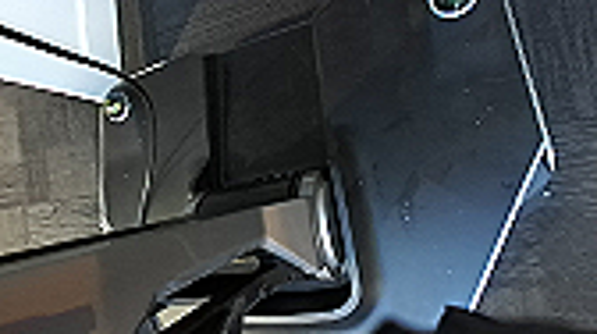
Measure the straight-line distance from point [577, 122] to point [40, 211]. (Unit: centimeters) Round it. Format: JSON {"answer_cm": 143}
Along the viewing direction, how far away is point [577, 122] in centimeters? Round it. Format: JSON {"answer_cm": 56}
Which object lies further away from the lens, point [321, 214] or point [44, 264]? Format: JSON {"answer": "point [321, 214]"}
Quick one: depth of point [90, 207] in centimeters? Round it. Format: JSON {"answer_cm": 94}
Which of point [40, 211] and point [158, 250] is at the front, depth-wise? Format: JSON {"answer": "point [158, 250]"}
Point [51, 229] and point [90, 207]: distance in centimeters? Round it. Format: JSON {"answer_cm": 19}
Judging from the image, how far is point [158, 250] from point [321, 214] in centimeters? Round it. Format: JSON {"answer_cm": 20}
